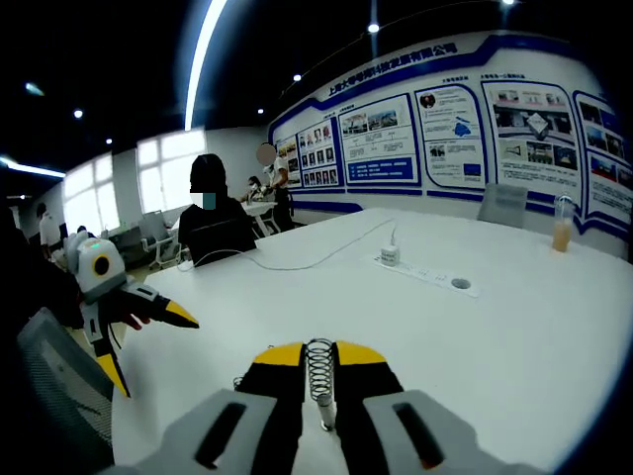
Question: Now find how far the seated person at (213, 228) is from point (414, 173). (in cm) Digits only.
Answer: 214.0

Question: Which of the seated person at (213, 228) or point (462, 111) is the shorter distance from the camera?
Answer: seated person at (213, 228)

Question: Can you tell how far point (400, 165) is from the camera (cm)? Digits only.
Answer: 215.8

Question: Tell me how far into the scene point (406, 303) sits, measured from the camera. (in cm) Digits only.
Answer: 30.7

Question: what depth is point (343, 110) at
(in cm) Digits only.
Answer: 249.6

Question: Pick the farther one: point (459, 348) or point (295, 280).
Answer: point (295, 280)

